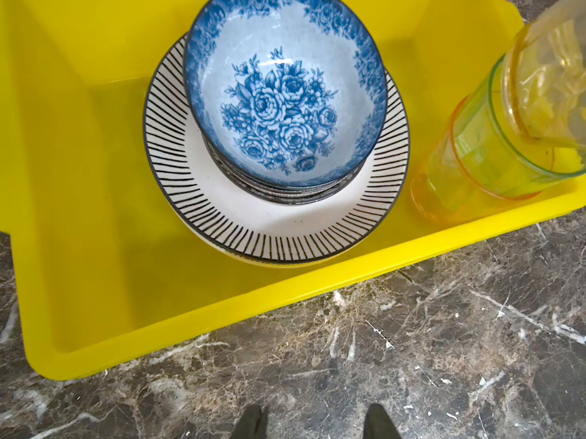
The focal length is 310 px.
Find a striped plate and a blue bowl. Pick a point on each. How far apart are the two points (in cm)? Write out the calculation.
Striped plate: pixel (260, 231), depth ≈ 24.0 cm
Blue bowl: pixel (285, 71), depth ≈ 22.1 cm
Gap in the image plane ≈ 10.7 cm
Depth gap = 24.0 - 22.1 = 1.9 cm
Distance = √(gap in the image plane² + depth gap²) = √(10.7² + 1.9²) = 10.9 cm
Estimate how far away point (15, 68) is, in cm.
18.2
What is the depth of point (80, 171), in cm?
22.9
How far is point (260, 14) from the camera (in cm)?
19.2
